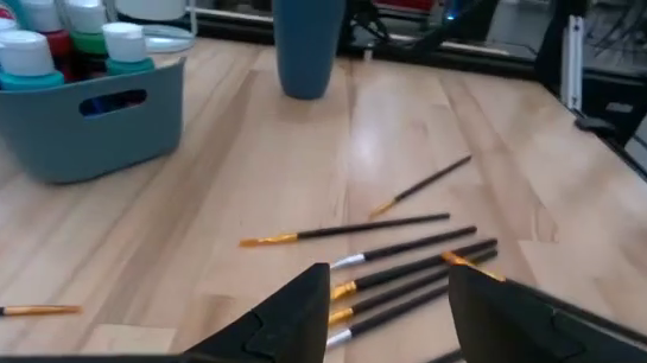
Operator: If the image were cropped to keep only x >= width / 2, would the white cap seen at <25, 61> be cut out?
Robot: Yes.
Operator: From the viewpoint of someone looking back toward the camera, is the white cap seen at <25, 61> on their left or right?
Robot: Right.
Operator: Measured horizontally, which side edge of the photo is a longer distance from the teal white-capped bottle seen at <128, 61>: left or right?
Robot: Right.
